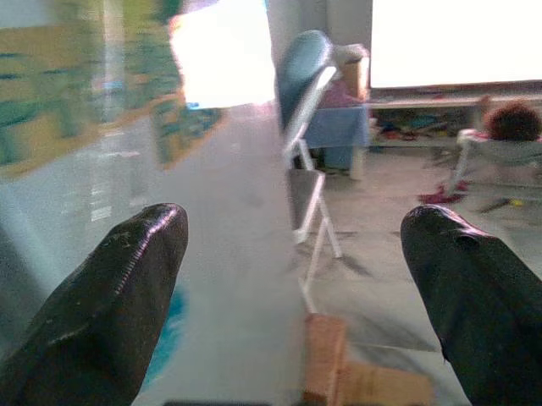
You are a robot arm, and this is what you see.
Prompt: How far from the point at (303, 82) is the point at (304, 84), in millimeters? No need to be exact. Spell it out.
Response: Four millimetres

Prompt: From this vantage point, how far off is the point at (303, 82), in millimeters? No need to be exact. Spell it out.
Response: Eight hundred eight millimetres

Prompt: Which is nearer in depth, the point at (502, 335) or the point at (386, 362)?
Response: The point at (502, 335)

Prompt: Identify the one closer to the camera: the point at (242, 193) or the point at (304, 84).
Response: The point at (242, 193)

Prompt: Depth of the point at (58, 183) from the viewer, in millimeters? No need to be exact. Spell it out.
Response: One hundred fifty-eight millimetres

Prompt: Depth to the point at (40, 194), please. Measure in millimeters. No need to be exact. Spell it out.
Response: One hundred fifty millimetres

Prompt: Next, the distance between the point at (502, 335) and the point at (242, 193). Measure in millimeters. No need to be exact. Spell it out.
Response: Three hundred thirty-nine millimetres

